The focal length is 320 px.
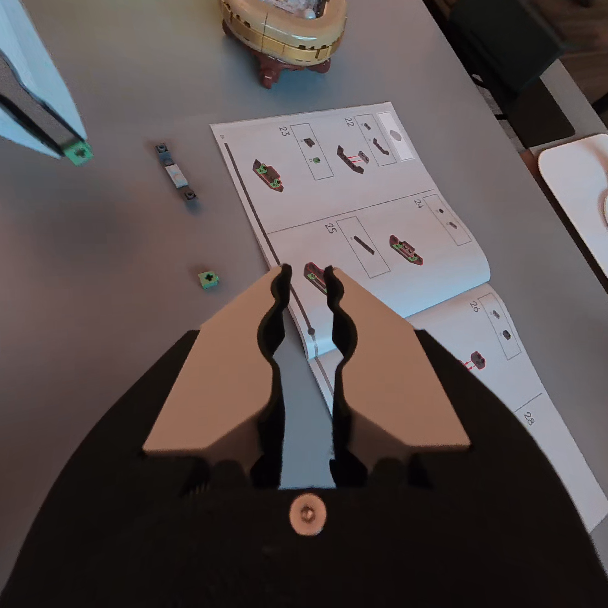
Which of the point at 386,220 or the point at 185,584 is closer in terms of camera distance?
the point at 185,584

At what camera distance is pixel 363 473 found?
0.203 meters

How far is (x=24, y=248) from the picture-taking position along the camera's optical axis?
0.191 metres

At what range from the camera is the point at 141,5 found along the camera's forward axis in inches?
10.16

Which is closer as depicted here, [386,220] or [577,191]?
[386,220]

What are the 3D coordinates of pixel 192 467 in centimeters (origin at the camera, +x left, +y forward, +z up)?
(2.1, 6.2, -3.1)

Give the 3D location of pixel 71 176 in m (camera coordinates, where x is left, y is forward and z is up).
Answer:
(0.150, 0.208, 0.083)

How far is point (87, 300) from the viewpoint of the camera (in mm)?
192

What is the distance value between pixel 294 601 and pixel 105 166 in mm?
255

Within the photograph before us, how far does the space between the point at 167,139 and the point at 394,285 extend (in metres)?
0.199

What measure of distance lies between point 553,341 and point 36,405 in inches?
14.66

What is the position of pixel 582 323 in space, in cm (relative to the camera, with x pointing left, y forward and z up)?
(-25.7, 28.4, -1.7)

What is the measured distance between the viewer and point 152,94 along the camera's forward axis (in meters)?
0.239

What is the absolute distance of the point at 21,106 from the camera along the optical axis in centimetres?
21.1

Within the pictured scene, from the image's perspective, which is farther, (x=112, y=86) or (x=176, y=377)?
(x=112, y=86)

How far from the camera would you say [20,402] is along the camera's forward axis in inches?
6.76

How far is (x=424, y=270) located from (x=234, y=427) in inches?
8.42

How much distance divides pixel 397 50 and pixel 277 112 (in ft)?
0.564

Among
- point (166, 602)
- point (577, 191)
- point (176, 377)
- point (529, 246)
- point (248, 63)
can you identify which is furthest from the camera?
point (577, 191)

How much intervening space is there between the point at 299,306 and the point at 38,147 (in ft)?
0.508

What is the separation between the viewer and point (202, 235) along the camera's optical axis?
21.9 cm

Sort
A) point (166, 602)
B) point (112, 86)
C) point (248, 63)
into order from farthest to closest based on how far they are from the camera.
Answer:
point (248, 63)
point (112, 86)
point (166, 602)

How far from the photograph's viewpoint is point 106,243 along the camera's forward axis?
7.99 inches
